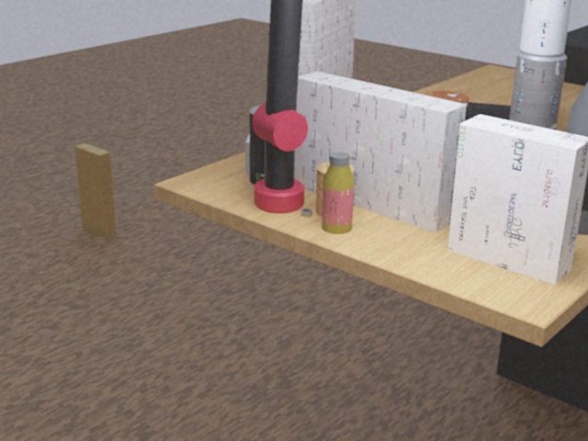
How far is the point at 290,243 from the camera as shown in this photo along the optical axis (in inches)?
51.68

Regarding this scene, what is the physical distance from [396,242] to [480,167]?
180 millimetres

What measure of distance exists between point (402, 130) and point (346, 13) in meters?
0.424

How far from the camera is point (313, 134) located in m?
1.424

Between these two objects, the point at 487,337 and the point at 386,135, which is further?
the point at 487,337

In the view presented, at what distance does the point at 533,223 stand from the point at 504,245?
0.057m

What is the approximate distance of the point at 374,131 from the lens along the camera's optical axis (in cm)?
133.9

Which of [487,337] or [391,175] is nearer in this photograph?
[391,175]

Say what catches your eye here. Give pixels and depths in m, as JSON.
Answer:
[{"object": "can", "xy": [537, 89], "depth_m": 1.310}, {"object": "bottle", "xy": [338, 195], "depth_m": 1.282}, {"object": "box", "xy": [383, 145], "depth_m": 1.335}]

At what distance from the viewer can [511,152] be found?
3.766 ft

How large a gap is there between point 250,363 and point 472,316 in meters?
1.566

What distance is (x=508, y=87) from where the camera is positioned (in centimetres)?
211.9

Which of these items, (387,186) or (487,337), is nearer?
(387,186)

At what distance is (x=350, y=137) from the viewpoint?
1374mm

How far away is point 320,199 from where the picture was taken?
1360 millimetres

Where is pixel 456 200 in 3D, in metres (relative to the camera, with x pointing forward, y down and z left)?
(1.225, -0.028, -0.231)

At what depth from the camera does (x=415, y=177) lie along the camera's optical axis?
1313 millimetres

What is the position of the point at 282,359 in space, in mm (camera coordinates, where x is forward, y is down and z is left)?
(2645, 429, 35)
